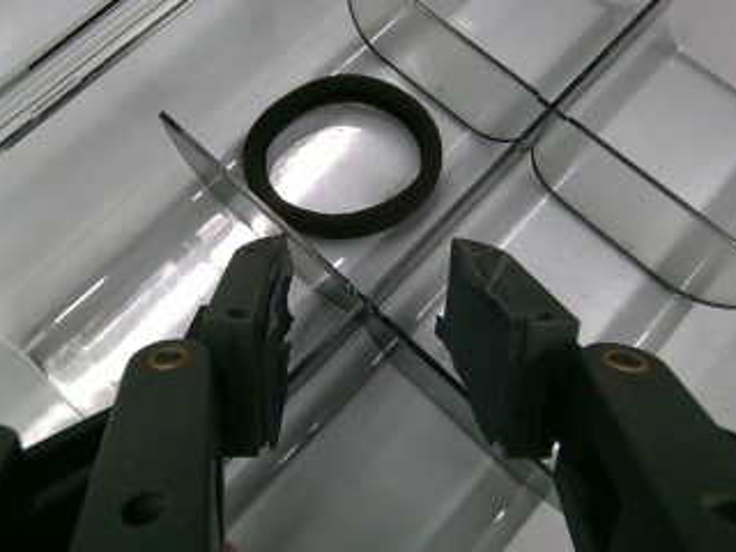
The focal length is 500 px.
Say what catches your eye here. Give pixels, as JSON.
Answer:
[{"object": "ring", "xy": [341, 152]}]

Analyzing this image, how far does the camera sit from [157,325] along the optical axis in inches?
4.56

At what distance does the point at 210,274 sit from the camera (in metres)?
0.120

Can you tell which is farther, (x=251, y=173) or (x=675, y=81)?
(x=675, y=81)

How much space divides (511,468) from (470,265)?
0.192 feet

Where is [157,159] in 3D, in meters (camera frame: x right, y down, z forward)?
(-0.056, -0.031, 0.128)

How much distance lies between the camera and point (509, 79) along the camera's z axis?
0.141 meters

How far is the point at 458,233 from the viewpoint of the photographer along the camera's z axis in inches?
5.01

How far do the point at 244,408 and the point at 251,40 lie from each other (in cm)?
11.6

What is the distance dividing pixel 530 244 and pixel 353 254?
1.74 inches

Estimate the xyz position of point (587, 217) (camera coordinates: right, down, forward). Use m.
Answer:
(0.055, -0.015, 0.131)

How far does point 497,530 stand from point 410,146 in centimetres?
9.4

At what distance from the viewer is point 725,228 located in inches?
5.22

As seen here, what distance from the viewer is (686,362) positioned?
12.2cm

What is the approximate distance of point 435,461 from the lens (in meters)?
0.112

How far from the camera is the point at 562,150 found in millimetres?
136

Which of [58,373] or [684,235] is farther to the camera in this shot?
[684,235]
